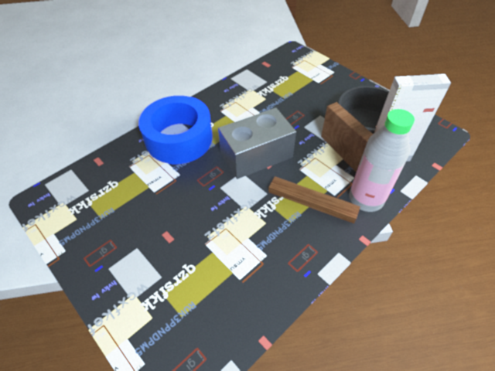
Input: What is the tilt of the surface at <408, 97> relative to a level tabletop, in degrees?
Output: ~90°.
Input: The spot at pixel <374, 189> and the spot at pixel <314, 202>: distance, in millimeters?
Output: ~85 mm.
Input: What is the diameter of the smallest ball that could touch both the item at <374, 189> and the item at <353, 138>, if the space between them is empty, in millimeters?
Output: ~10 mm.
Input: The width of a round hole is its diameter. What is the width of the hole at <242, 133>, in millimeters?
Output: ~31 mm.
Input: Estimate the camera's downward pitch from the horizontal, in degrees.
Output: ~52°.
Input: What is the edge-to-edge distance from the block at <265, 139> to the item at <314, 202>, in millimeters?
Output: ~31 mm.
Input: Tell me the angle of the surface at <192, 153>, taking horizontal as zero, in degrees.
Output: ~90°.
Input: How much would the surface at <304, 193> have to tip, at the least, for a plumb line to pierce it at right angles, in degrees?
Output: ~0°.
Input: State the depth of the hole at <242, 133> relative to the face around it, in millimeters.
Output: ~12 mm.
